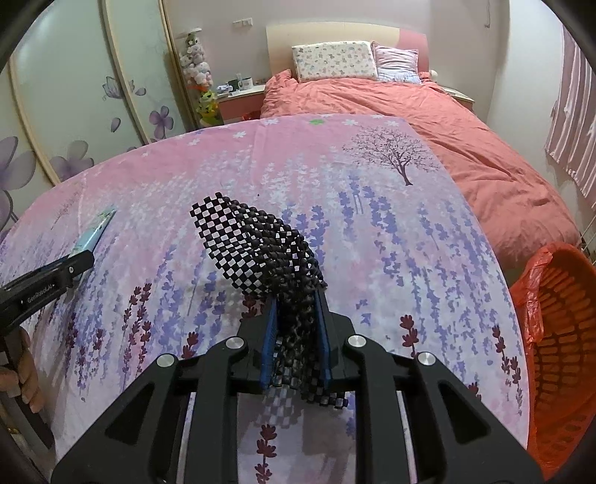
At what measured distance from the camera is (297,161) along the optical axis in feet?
0.753

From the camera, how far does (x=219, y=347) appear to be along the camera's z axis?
0.071 m

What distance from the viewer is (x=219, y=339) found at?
0.393ft

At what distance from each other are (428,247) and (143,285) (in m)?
0.217

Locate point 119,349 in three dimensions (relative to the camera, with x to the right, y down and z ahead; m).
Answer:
(-0.127, 0.077, 0.114)

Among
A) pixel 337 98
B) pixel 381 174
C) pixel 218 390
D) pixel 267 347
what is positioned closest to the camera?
pixel 218 390

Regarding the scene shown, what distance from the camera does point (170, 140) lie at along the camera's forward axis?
0.339 meters

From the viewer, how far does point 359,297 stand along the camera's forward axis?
0.130 meters

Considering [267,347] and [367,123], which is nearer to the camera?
[267,347]

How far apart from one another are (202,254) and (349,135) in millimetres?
222

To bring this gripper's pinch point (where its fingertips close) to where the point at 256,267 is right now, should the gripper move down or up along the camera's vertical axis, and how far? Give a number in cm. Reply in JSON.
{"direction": "up", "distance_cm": 2.4}

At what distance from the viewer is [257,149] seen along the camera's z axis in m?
0.257

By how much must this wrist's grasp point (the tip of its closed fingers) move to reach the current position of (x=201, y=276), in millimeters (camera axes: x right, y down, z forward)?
(-68, -13, 21)

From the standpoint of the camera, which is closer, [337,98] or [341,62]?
[337,98]

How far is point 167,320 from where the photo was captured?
0.129 metres

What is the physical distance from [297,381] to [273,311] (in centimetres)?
3.6

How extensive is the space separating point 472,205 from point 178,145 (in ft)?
2.294

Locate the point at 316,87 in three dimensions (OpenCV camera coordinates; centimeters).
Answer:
(13.5, -108.0, 133.9)

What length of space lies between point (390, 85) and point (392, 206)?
1.779m

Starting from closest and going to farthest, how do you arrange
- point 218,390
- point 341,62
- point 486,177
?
point 218,390
point 486,177
point 341,62

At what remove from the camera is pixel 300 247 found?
0.120 metres

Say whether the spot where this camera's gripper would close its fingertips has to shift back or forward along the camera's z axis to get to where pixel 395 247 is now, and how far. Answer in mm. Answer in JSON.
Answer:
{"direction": "forward", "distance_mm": 20}

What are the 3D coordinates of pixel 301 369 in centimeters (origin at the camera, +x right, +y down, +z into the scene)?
(0.2, 5.8, 9.4)

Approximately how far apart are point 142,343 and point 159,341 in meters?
0.017

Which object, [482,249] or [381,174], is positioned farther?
[381,174]

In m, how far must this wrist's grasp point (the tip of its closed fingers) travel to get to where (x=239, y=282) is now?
0.039
